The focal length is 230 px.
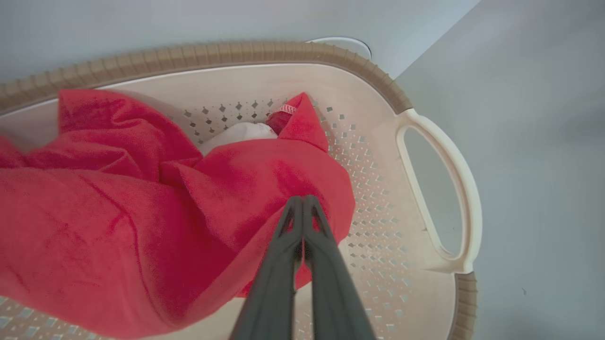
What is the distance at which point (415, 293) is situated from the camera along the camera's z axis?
0.513ft

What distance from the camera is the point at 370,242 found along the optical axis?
0.624ft

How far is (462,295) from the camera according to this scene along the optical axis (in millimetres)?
131

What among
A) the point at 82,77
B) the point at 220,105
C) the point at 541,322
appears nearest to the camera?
the point at 82,77

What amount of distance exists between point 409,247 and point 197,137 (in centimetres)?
17.5

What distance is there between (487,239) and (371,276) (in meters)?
0.270

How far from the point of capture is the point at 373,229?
0.607ft

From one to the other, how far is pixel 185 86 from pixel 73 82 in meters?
0.053

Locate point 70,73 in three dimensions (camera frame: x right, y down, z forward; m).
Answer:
(-0.114, -0.044, 0.106)

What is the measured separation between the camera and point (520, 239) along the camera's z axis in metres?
0.347

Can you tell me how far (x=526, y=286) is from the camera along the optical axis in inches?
13.16

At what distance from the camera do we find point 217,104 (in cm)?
15.4

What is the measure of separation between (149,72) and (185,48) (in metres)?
0.025

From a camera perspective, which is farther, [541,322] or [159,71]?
[541,322]

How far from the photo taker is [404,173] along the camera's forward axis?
150mm

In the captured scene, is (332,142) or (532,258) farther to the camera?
(532,258)

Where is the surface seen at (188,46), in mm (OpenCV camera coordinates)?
(-59, -61, 117)
